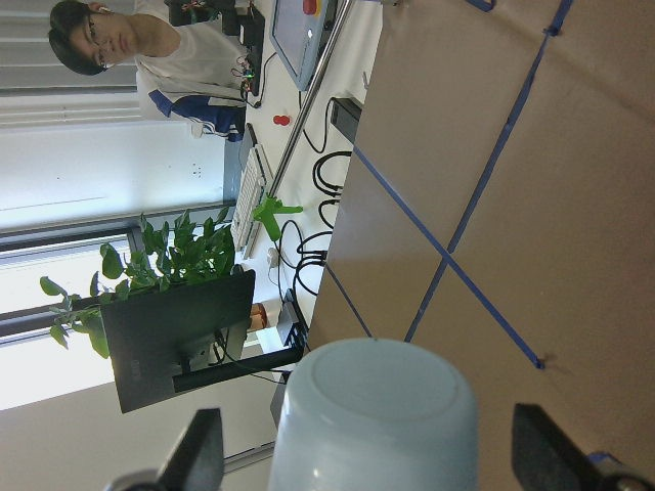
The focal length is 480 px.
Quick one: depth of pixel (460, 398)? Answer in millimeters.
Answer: 130
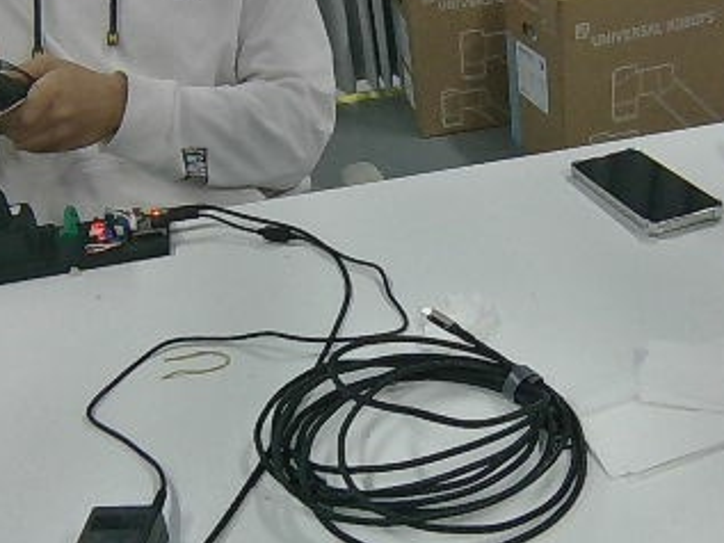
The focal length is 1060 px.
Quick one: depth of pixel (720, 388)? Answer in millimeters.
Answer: 741
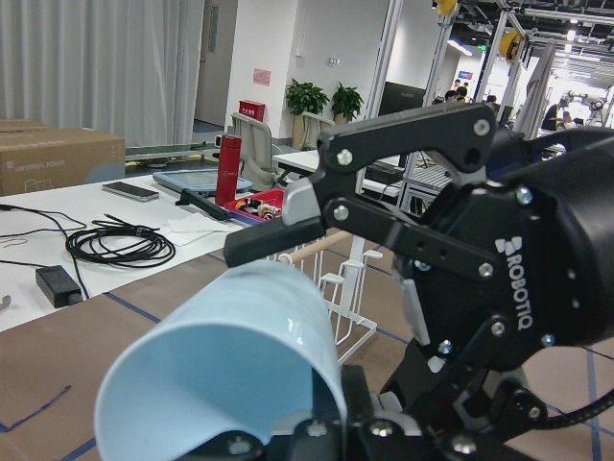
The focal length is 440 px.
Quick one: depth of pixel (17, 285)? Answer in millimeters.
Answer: 821
